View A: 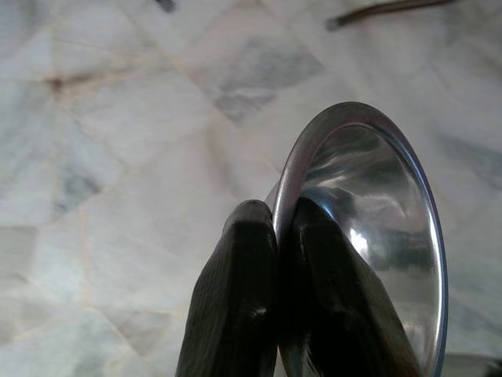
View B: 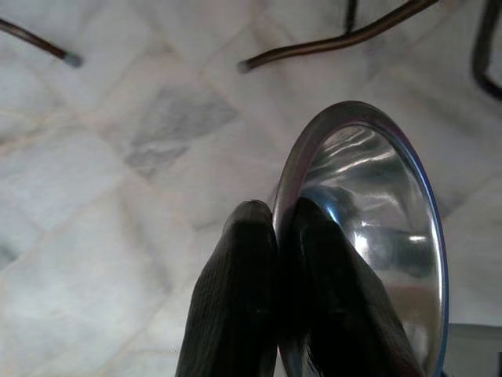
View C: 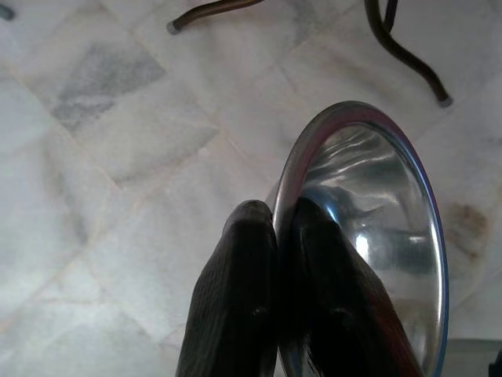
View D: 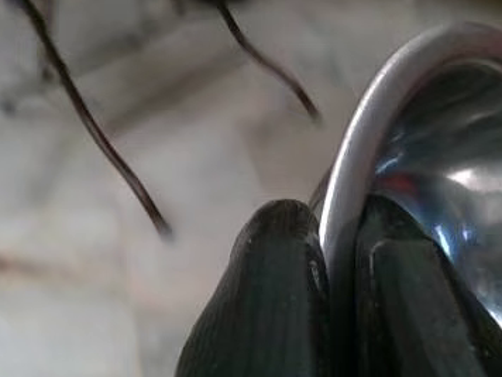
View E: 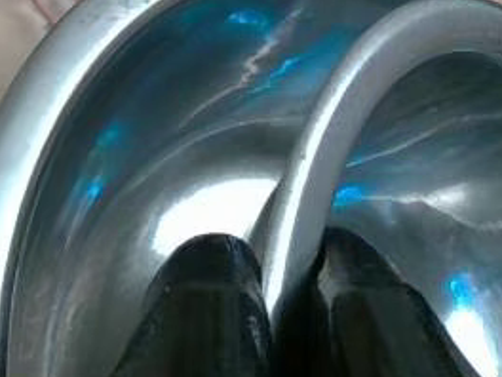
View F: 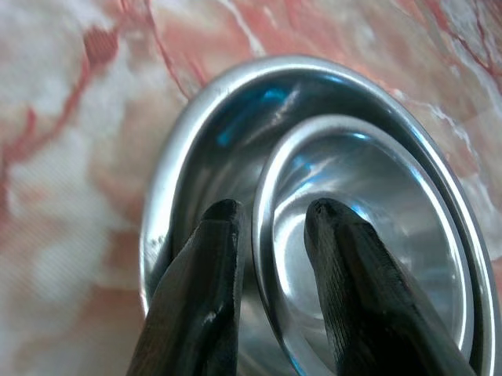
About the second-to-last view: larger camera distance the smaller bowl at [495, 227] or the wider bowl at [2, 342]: smaller bowl
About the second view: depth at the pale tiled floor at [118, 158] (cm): 70.6
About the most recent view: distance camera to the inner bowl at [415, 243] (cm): 16.5
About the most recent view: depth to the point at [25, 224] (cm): 10.8
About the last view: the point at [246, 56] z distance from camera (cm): 19.2
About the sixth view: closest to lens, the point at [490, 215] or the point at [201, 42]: point at [201, 42]
